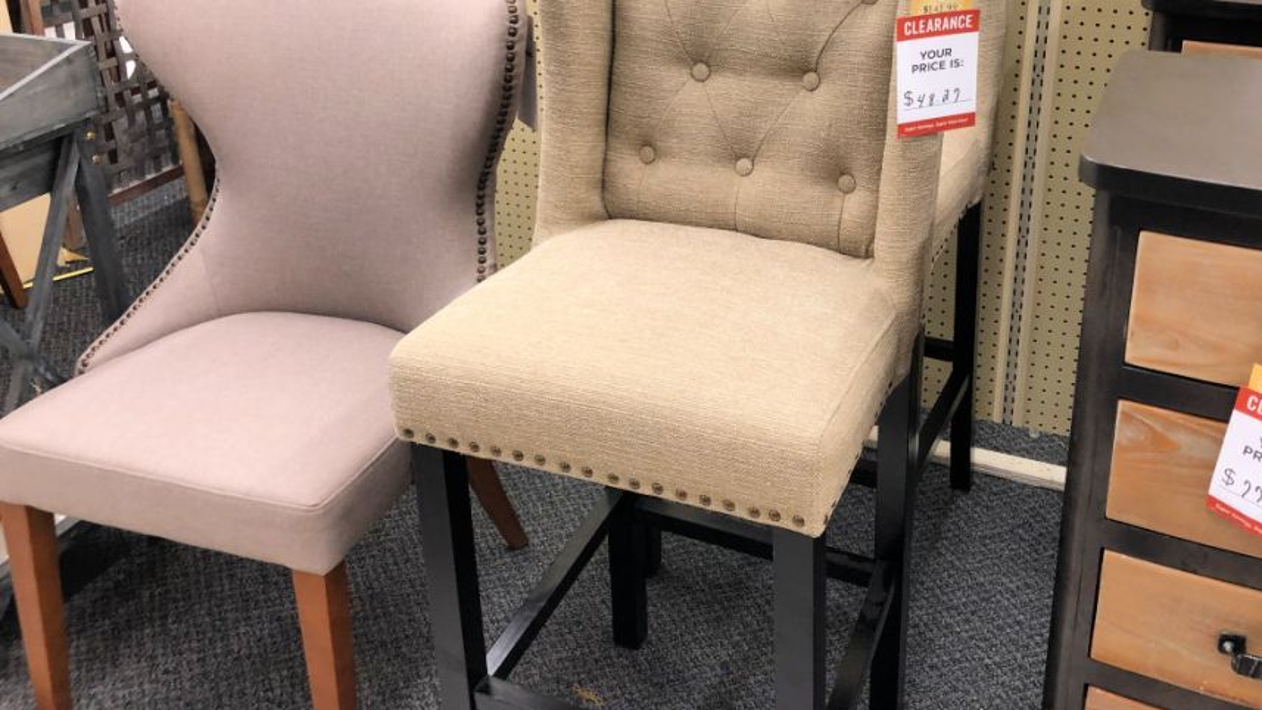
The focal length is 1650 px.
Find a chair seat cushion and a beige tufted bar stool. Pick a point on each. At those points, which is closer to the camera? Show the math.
Chair seat cushion: at (664, 370), depth ≈ 163.7 cm
Beige tufted bar stool: at (993, 74), depth ≈ 231.2 cm
Depths: 163.7 < 231.2
Closer to the camera: chair seat cushion
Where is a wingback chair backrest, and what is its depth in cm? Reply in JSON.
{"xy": [738, 71], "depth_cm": 190.2}
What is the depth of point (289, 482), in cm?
186.0
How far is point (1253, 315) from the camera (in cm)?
147.2
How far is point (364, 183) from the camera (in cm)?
211.8
